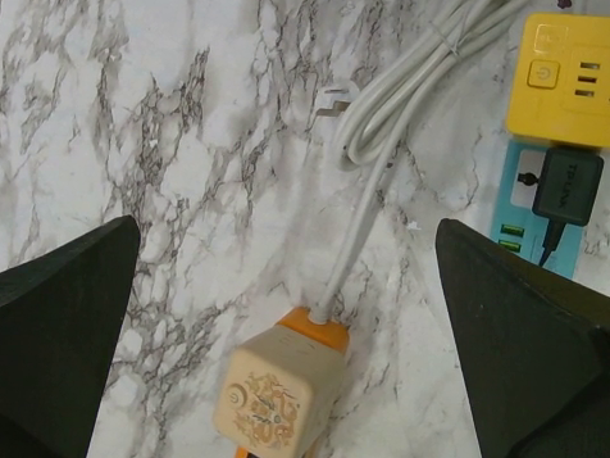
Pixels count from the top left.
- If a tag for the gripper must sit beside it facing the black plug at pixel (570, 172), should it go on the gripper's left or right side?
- Right
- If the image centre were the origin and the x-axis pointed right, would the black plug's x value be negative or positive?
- Positive
